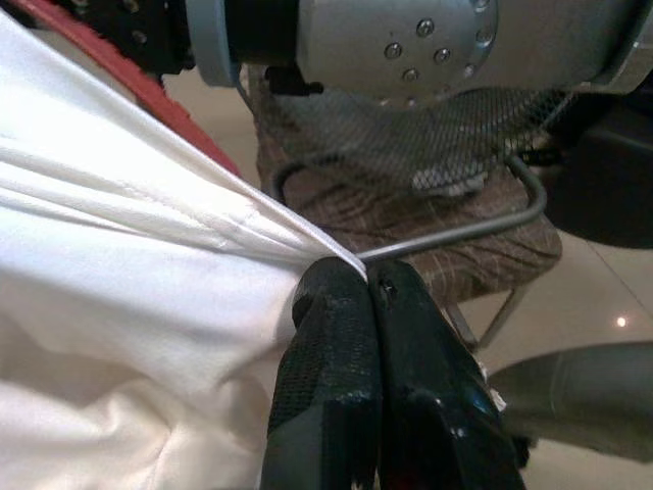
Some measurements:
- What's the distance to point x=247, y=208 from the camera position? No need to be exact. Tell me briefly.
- It's 0.09m away.
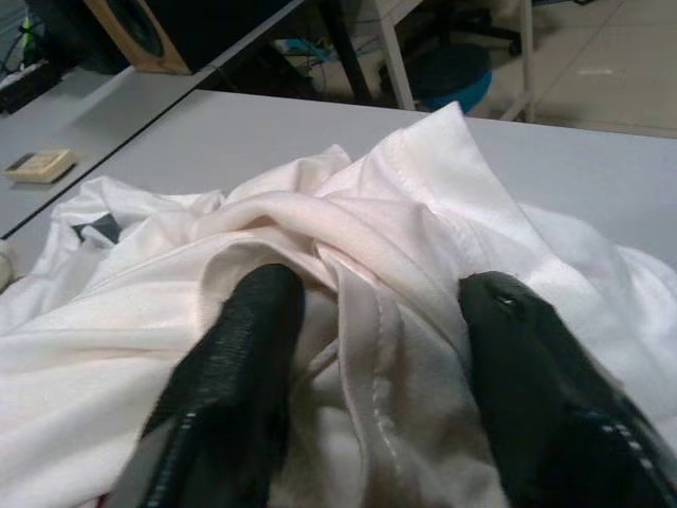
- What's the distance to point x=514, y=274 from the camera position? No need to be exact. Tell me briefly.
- It's 0.11m away.
